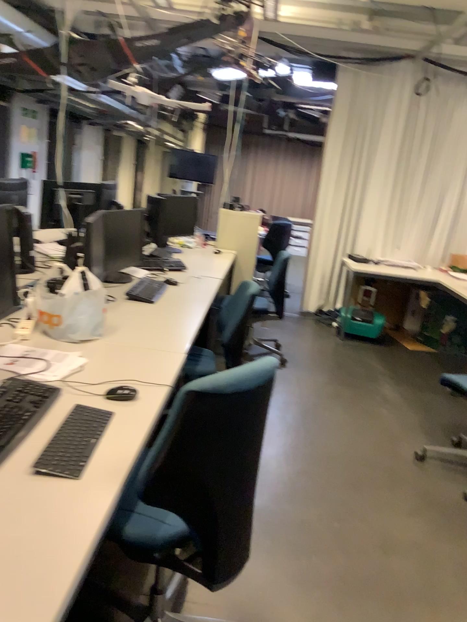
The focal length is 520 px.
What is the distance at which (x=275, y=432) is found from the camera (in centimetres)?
307

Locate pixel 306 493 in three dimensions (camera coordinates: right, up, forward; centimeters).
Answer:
(35, -89, 249)

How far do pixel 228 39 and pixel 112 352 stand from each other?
191cm

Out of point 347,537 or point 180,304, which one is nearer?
point 347,537

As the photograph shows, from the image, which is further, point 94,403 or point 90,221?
point 90,221

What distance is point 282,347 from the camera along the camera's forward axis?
4664 mm

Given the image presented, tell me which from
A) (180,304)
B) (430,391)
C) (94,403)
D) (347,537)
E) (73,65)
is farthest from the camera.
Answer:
(430,391)

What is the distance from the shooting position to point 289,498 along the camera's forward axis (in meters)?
2.43

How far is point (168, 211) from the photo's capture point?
452cm

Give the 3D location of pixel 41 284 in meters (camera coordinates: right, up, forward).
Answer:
(-0.80, 0.10, 2.14)

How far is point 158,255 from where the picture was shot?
12.0ft

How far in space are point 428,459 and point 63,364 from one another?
2164 mm

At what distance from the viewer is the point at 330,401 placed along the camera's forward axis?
3.64m

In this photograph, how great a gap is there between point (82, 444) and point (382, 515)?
166 centimetres

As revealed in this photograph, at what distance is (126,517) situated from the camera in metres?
1.37

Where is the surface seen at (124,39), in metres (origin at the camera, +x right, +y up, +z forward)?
(-0.71, 1.73, 3.31)

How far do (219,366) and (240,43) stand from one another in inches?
71.1

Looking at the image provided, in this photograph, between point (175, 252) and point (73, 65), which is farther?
point (175, 252)

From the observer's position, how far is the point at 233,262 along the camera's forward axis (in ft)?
15.0

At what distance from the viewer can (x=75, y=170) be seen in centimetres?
395

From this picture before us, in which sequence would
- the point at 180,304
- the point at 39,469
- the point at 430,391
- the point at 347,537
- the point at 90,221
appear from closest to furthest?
the point at 39,469, the point at 347,537, the point at 90,221, the point at 180,304, the point at 430,391

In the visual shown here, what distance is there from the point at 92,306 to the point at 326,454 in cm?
159

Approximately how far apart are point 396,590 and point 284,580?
0.43 m
